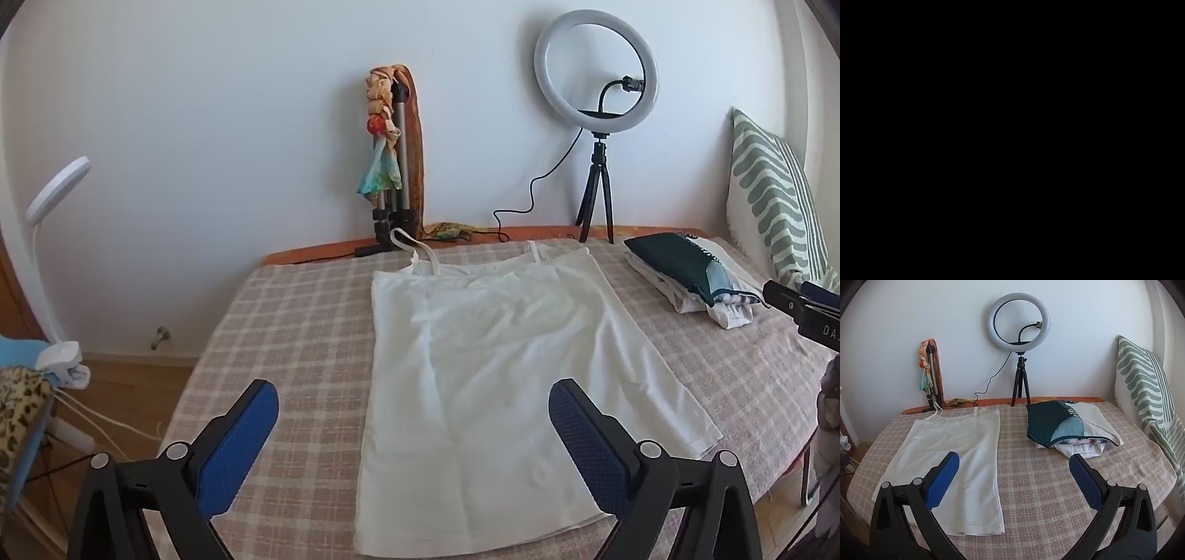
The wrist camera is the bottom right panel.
Q: camera distance: the spot at pixel 906,432 less than the scarf at pixel 926,380?
A: Yes
Q: Compare the depth of the tripod at pixel 1021,365 and the spot at pixel 976,403. Which is farther?
A: The spot at pixel 976,403
Q: In this photo, does the spot at pixel 1003,415 lie less than 300 mm from the point the shot was taken from?
A: No
Q: I want to know how far the spot at pixel 1069,357 is from the camera. Give it in millimetres.
A: 554 mm
Q: Camera distance of the spot at pixel 1117,351 in millimetres?
A: 525 mm
Q: Judging by depth only, is the spot at pixel 1091,441 nearer to the viewer than the spot at pixel 966,343?
A: Yes
